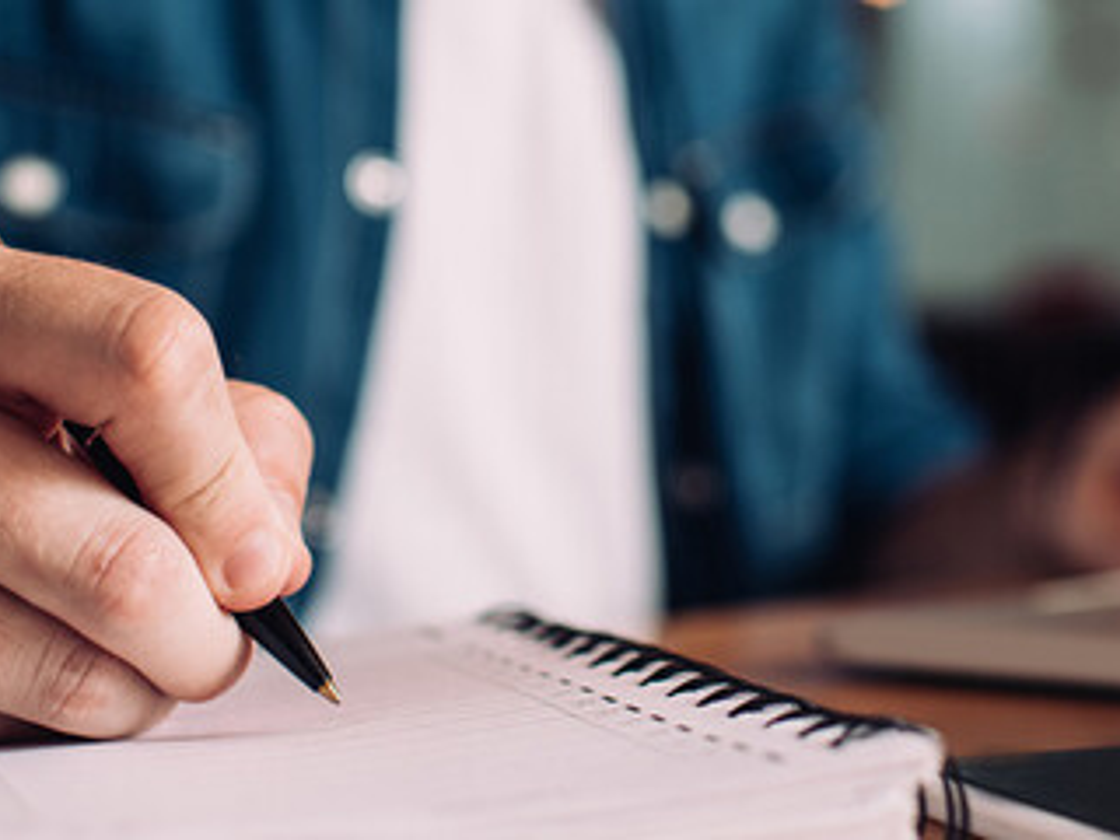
### Estimate depth: the spiral wire binding at (694, 680). Give it in cm. Return JSON.
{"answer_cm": 42.0}

